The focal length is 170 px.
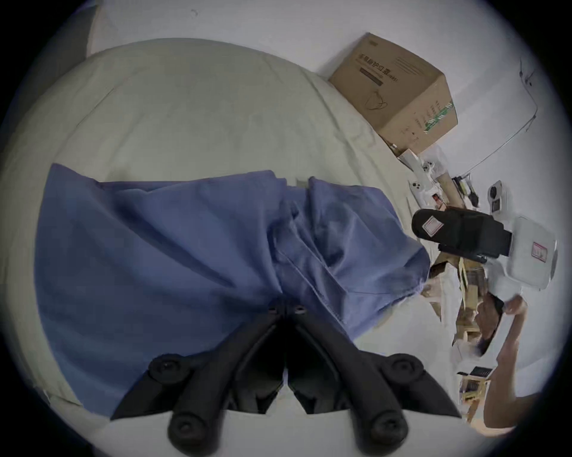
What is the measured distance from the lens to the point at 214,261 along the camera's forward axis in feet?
0.37

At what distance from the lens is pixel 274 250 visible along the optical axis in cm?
13.2

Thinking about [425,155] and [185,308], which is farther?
[425,155]

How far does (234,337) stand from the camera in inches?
2.50

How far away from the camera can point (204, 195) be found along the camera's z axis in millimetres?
112

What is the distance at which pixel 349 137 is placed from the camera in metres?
0.37

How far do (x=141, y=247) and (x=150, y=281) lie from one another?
2.5 cm

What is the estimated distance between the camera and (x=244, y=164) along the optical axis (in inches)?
6.63

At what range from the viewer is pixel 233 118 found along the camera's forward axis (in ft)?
0.64

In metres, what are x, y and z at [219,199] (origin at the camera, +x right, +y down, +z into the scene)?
(-0.049, -0.022, 0.116)

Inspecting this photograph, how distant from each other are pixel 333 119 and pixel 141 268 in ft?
1.59

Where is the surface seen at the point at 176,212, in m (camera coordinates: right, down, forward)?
(-0.077, -0.012, 0.103)

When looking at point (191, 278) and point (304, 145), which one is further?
point (304, 145)

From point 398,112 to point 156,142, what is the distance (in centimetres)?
88.2

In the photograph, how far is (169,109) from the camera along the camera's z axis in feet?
0.49

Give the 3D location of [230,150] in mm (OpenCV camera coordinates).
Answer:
(-62, -86, 167)

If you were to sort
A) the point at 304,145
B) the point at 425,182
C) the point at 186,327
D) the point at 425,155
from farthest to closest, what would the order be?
1. the point at 425,155
2. the point at 425,182
3. the point at 304,145
4. the point at 186,327

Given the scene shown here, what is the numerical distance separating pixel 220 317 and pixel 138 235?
0.277 feet

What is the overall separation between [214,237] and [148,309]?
0.07 metres

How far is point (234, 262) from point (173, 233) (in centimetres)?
4.8

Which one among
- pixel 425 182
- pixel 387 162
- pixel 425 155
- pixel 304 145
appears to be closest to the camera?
pixel 304 145

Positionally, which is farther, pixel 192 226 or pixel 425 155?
pixel 425 155

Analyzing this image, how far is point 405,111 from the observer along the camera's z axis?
518 mm
